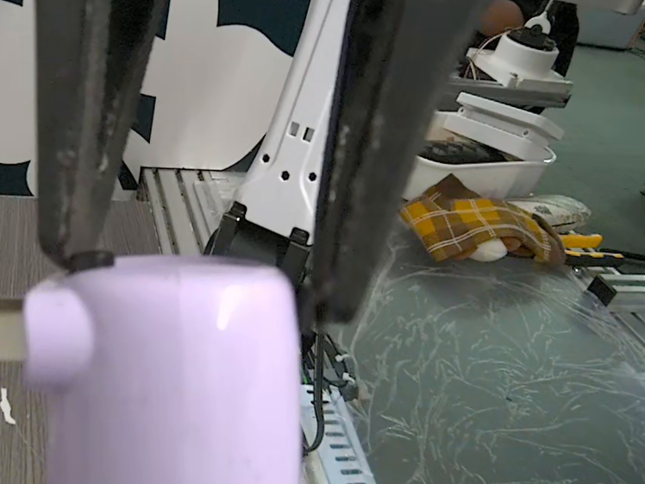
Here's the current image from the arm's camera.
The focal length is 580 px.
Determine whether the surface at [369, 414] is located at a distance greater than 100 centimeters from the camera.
no
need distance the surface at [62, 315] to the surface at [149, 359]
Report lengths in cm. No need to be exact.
It's about 1 centimeter.
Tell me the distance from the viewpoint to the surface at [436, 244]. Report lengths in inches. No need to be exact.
About 30 inches from the camera.
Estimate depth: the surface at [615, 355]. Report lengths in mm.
Roughly 719 millimeters from the viewpoint.
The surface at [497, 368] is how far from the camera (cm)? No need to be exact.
Close to 64 centimeters.
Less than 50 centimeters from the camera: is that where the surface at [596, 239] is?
no
